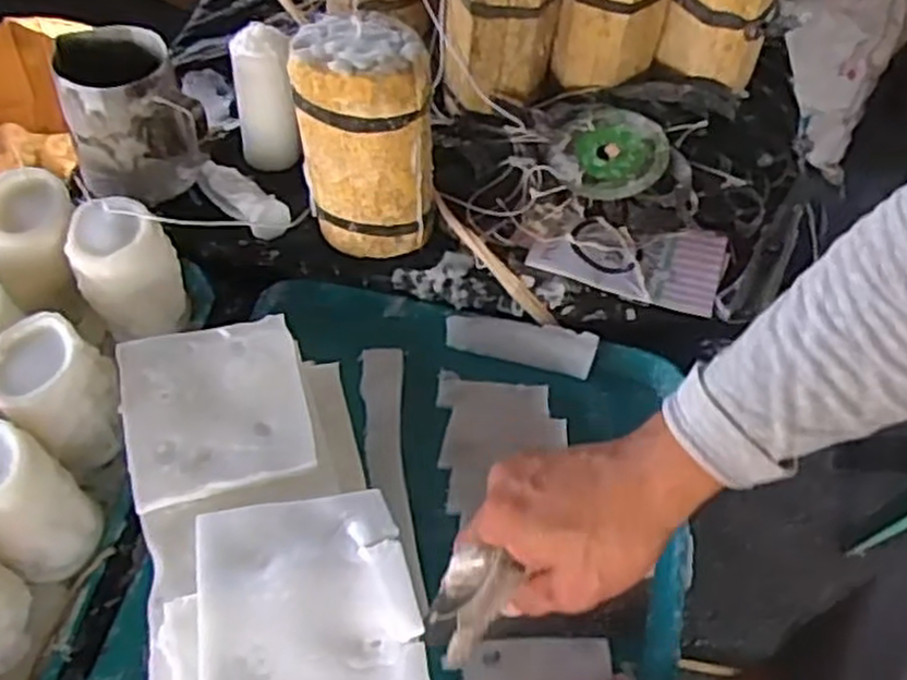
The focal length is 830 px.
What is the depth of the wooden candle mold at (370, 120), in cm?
60.7
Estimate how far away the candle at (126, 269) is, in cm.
60.9
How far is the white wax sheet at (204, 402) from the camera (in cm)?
53.3
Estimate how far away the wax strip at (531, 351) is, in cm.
65.1
